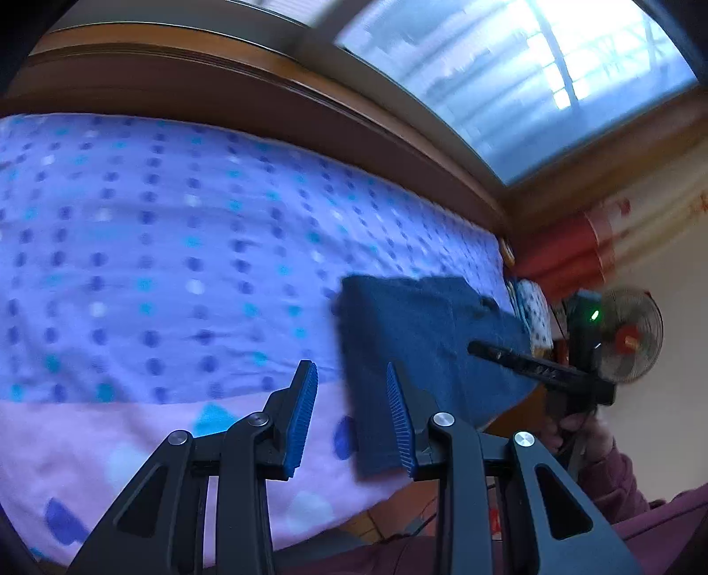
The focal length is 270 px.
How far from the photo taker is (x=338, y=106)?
0.945 feet

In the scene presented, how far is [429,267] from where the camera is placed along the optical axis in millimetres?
429

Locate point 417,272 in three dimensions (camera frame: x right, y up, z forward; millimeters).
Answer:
(94, 39, 399)

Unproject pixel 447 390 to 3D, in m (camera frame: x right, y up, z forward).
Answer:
(0.120, -0.120, 0.326)

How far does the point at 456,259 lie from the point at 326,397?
39.7cm

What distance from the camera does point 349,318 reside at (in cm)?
27.3

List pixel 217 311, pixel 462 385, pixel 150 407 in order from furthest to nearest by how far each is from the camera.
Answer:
pixel 462 385 > pixel 217 311 > pixel 150 407

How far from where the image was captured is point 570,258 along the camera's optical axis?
71.0 cm

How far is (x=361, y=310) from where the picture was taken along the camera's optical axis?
0.885 ft

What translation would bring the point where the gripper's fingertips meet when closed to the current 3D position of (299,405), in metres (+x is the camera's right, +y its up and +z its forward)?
(-0.018, -0.002, -0.045)

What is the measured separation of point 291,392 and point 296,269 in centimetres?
18.6

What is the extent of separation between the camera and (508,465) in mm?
61

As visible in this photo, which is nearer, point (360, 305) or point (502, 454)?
point (502, 454)

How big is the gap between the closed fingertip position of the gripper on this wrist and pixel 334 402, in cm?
12.0

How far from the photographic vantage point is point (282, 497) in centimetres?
16.8

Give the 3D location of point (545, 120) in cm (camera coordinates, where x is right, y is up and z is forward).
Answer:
(56.0, 52.2, 51.9)

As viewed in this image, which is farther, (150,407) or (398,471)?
(398,471)

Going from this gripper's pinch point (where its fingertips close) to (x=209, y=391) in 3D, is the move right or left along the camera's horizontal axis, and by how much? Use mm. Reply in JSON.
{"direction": "left", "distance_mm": 107}

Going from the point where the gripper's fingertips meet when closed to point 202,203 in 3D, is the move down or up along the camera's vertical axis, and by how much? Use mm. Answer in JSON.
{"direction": "up", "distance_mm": 123}

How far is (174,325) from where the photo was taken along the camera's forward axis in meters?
0.172

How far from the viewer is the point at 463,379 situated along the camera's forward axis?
0.362 meters

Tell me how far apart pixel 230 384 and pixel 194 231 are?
0.436 feet

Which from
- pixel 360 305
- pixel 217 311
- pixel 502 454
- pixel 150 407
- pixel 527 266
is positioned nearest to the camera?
pixel 502 454

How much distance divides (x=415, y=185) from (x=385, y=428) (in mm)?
408

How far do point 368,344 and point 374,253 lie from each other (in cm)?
13.4

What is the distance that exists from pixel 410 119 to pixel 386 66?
157 millimetres

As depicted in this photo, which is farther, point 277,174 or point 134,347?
point 277,174
